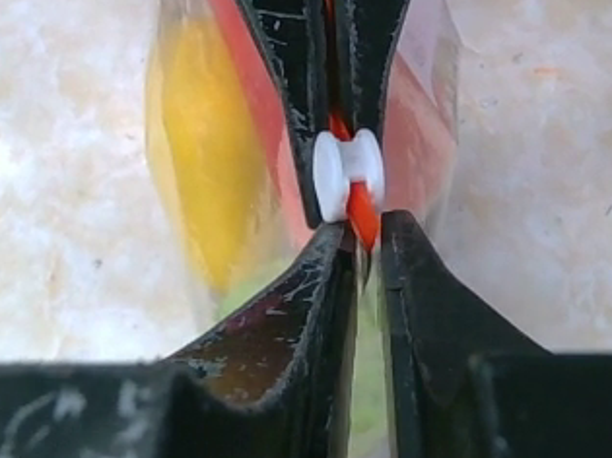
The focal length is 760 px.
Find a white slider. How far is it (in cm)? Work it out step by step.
Pixel: (340, 162)
Opposite edges: (313, 178), (382, 172)
Apparent size = √((382 − 313)² + (178 − 172)²) = 69 px
Real size ≈ 1.3 cm
Distance = focal length × real size / apparent size = 760 × 1.3 / 69 = 14.3 cm
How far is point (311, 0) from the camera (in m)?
0.127
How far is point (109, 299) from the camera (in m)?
0.375
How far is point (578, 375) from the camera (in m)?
0.034
